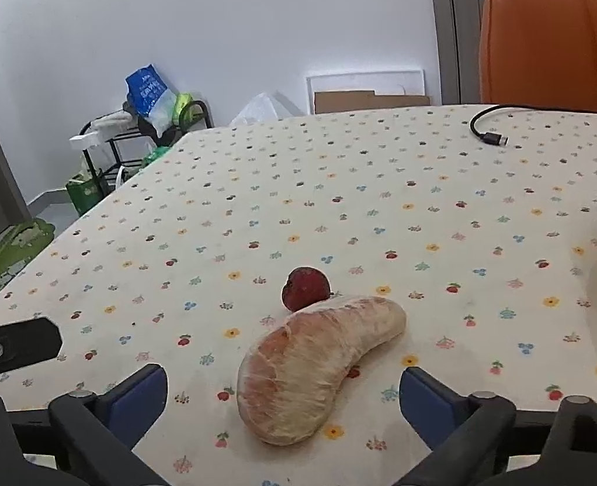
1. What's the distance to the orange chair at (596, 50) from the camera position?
approx. 516 mm
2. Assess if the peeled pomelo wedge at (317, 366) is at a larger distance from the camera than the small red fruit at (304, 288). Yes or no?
no
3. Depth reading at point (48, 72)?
approx. 1976 mm
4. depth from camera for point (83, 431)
approx. 69 mm
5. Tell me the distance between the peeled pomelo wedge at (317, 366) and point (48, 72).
approx. 2473 mm
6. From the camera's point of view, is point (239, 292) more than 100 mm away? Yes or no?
yes
